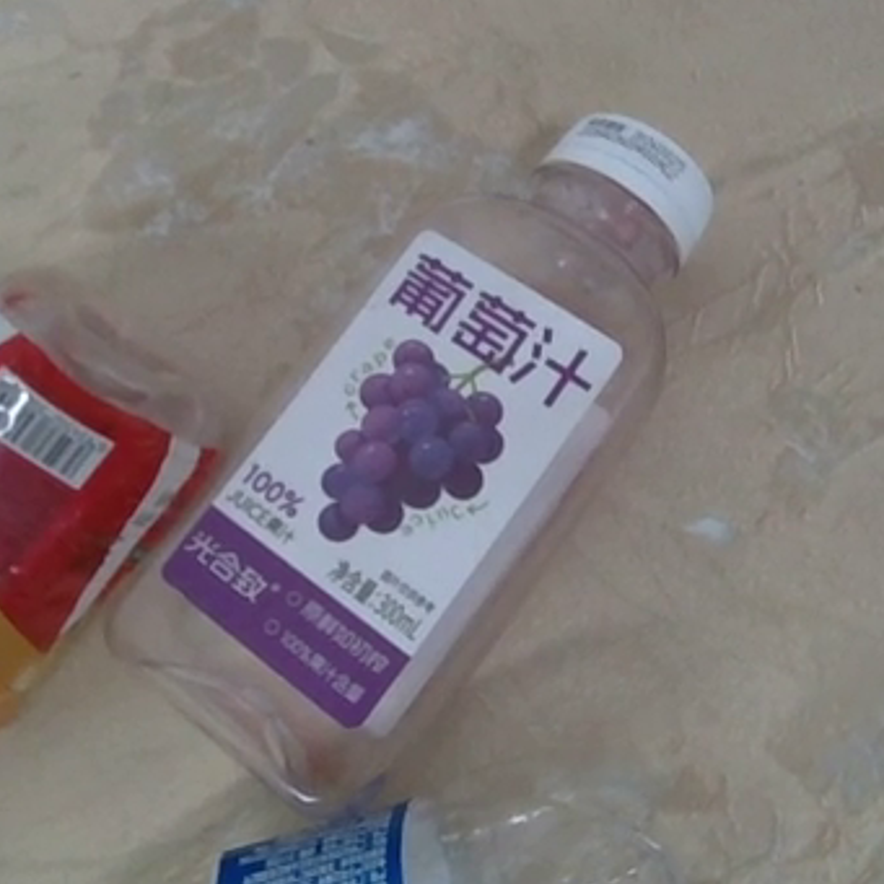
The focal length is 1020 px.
> What's the physical length of the grape juice bottle @ (348, 574), in centimetres? Roughly is fine. Digits only.
15
> the grape juice bottle @ (348, 574), width
Give it in centimetres. Roughly is fine. Digits only.
6
